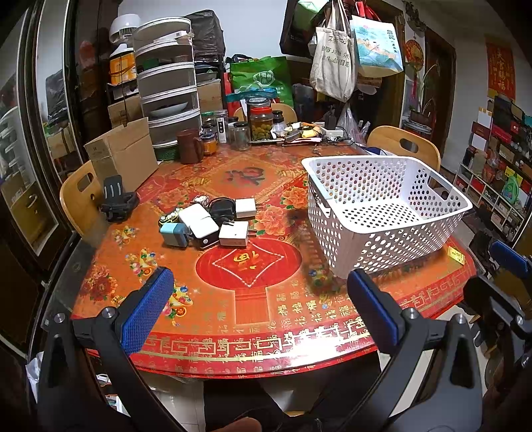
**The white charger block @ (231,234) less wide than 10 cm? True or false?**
true

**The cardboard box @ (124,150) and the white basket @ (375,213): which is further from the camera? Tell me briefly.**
the cardboard box

